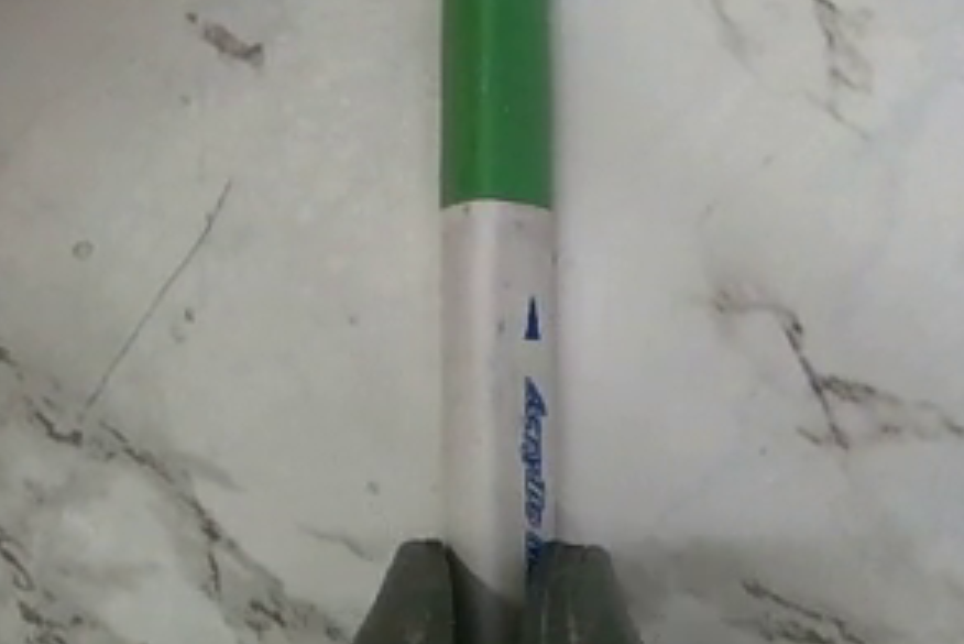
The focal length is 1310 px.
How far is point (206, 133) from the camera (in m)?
0.16
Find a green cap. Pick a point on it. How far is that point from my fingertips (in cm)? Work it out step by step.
Where the fingertips would meet: pixel (507, 569), depth ≈ 14.9 cm
Green cap: pixel (500, 80), depth ≈ 14.4 cm
Forward = object depth − fingertip depth = 14.4 − 14.9 = -0.5 cm
Right of the fingertips ≈ -0.1 cm
Down from the fingertips ≈ -5.5 cm
Straight-line distance = √(forward² + right² + down²) = √((-0.5)² + (-0.1)² + (-5.5)²) = 5.5 cm
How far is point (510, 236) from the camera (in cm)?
14.4
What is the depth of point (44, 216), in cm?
15.8
